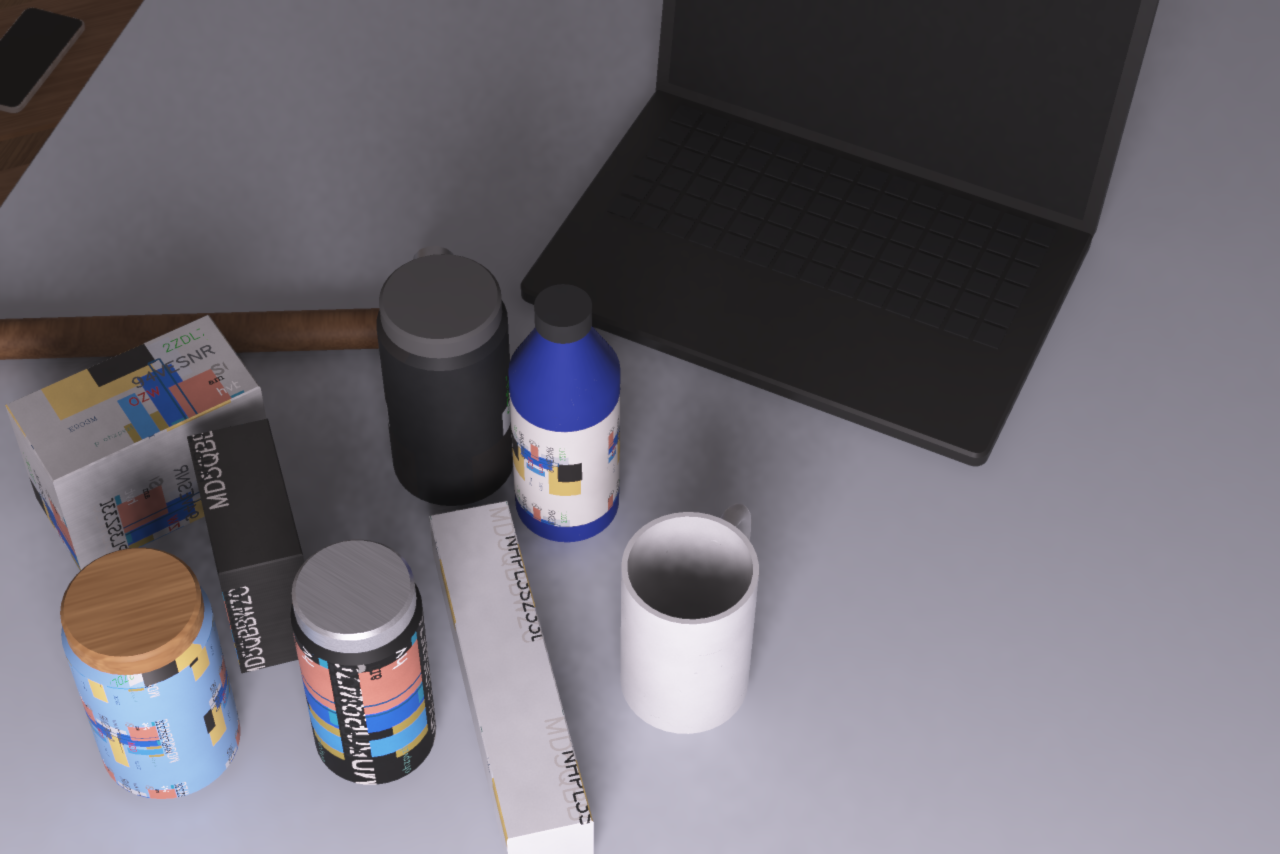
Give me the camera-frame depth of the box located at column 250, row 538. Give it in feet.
3.7 ft.
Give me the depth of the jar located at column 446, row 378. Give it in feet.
3.8 ft.
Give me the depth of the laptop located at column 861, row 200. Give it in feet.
4.6 ft.
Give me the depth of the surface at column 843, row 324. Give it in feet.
4.4 ft.
